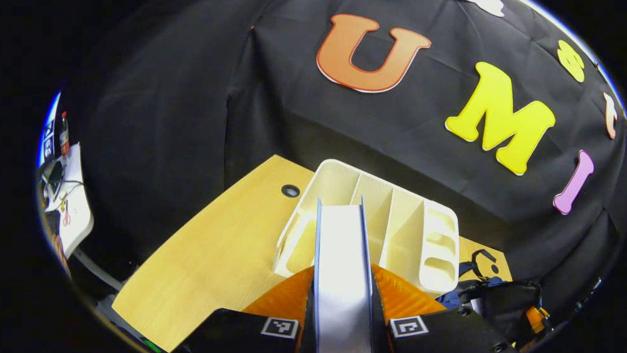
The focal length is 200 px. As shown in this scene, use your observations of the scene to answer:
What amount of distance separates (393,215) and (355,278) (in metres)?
0.375

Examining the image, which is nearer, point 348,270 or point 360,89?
point 348,270

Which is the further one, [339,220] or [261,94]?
[261,94]

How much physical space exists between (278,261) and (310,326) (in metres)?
0.290

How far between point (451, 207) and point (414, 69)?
1.667ft

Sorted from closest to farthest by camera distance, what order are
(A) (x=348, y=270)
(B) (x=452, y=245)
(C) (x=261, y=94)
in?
(A) (x=348, y=270) < (B) (x=452, y=245) < (C) (x=261, y=94)

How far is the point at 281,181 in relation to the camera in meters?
0.574

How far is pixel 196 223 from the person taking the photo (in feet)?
1.235

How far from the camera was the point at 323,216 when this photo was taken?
0.479 feet

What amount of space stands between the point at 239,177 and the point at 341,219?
75.7 centimetres

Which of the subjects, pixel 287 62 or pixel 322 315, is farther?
pixel 287 62

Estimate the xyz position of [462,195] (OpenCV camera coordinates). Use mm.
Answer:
(473, 67, 505)

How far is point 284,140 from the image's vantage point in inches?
26.09

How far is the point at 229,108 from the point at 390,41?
58.9cm

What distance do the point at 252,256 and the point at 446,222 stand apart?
425mm

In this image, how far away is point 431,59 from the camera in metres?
0.389

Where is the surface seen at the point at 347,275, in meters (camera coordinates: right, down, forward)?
(0.019, 0.069, 0.107)

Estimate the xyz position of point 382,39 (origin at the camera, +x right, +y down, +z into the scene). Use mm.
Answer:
(173, -444, 409)

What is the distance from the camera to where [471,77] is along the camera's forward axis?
35.9cm

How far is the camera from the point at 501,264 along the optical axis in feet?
1.493

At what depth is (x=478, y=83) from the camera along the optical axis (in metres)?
0.355

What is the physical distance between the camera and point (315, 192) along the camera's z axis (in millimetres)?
432

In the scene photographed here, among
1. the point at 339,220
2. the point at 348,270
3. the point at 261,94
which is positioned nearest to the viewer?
the point at 348,270
